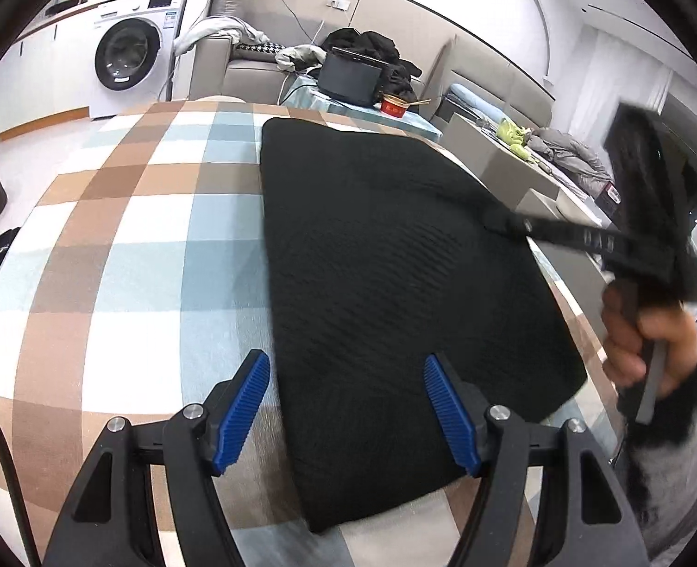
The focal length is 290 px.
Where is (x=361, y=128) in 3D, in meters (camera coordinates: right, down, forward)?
(0.030, -0.340, 0.567)

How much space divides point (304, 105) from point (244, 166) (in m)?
1.04

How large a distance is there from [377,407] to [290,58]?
190.7cm

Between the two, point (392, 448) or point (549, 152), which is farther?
point (549, 152)

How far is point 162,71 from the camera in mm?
1245

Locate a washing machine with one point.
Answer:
[127,59]

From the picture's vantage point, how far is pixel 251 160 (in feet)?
1.08

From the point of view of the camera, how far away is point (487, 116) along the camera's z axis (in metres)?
2.42

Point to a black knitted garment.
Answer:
[377,244]

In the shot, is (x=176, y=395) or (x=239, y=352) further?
(x=239, y=352)

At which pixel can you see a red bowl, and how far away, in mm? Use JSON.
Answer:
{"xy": [395, 104], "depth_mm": 1148}

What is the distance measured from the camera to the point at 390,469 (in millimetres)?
132

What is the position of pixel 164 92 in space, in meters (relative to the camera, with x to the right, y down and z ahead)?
(-1.298, -1.354, 1.376)

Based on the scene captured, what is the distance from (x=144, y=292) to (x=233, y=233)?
3.76 inches

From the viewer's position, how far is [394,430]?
0.473ft

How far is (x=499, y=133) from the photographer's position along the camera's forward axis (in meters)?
1.06

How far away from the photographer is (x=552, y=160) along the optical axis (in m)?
2.49

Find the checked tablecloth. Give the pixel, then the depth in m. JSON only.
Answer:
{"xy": [122, 244], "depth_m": 0.186}

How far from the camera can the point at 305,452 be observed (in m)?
0.13

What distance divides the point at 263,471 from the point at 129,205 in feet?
0.86

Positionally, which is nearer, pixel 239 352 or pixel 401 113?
pixel 239 352
